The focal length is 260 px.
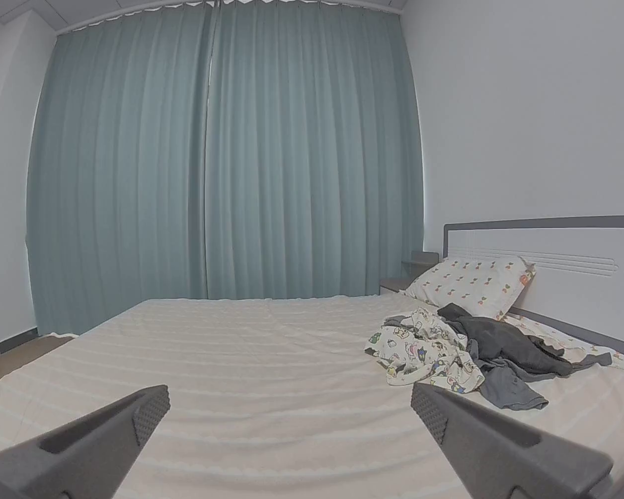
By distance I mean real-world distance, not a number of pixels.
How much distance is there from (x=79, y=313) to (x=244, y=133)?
1942mm

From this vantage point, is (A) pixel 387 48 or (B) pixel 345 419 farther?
(A) pixel 387 48

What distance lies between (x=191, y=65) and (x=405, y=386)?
234.3cm

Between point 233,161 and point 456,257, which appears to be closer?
point 456,257

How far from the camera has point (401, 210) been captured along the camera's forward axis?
198.5 cm

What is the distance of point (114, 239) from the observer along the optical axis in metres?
1.581

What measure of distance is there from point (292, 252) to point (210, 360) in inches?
45.73

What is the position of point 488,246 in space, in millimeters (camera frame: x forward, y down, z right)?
(1284, -27, 982)

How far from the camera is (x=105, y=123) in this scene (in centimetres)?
151.7

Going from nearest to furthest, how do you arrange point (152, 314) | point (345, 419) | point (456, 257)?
point (345, 419), point (152, 314), point (456, 257)

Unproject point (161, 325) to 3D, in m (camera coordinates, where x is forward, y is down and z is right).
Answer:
(0.957, 0.325, -0.637)

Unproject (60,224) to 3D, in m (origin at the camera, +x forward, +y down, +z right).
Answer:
(1.480, -0.226, -1.978)

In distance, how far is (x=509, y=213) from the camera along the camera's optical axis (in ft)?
3.806

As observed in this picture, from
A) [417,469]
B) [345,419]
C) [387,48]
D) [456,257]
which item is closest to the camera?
[417,469]

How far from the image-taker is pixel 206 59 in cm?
163.4

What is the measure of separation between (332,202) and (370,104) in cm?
87.7

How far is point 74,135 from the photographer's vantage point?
1.465 m

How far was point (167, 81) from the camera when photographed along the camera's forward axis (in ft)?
5.192

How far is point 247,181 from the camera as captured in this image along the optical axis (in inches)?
68.12

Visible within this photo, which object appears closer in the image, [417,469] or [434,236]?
[417,469]

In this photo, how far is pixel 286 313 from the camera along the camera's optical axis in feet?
3.990

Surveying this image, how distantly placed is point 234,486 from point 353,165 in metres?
1.902

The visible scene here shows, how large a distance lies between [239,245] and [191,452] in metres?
1.484
